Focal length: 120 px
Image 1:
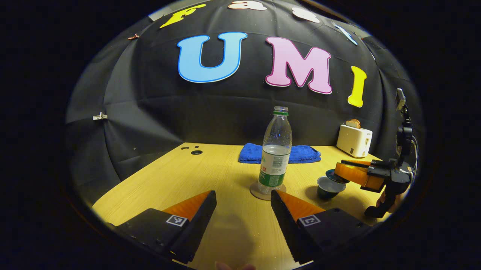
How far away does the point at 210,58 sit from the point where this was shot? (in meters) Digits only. 0.406
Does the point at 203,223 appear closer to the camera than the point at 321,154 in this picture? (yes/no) Yes
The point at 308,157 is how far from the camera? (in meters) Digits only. 0.434
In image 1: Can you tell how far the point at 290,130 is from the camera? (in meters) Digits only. 0.225
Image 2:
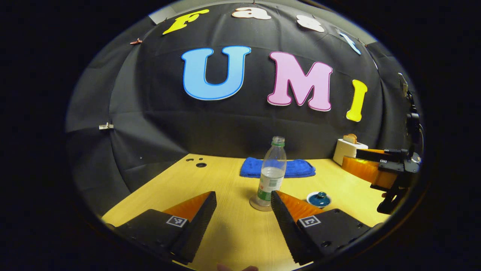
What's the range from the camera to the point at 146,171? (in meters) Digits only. 0.545
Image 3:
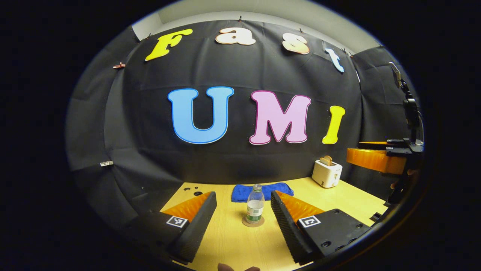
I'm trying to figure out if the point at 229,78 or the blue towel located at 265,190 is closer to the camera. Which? point at 229,78
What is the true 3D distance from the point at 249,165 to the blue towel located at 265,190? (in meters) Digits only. 0.194
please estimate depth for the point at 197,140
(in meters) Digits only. 0.589
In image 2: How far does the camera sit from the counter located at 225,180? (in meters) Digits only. 0.451
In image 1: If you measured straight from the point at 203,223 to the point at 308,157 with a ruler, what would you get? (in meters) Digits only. 0.461
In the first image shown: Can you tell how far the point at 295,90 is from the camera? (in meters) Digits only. 0.475
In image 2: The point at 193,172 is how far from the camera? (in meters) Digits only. 0.491
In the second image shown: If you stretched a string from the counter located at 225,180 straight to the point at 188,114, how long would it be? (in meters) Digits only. 0.389
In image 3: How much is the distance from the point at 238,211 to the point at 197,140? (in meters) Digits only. 0.450
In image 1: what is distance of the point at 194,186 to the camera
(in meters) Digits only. 0.286
